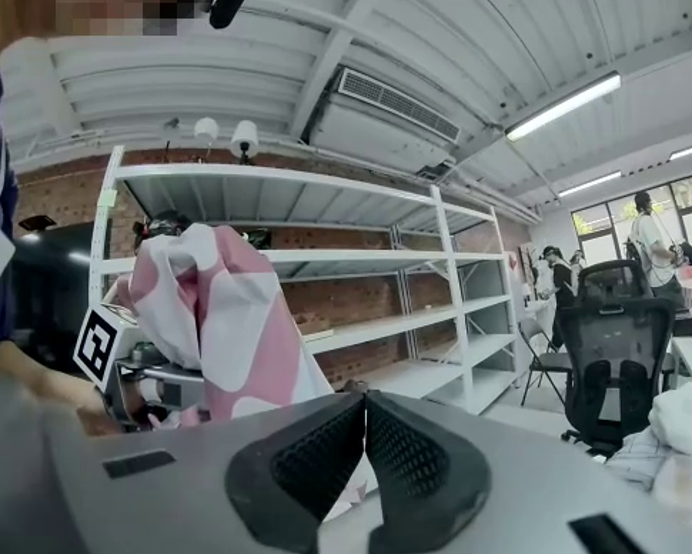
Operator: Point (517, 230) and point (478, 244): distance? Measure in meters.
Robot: 2.26m
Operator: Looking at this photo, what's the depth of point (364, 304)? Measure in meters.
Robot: 1.83m
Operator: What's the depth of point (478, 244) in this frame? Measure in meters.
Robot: 2.81m
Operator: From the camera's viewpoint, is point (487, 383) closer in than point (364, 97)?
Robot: no
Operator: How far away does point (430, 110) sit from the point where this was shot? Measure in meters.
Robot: 1.51m
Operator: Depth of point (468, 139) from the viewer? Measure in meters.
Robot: 2.11m
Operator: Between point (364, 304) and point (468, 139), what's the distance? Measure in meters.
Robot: 2.32m
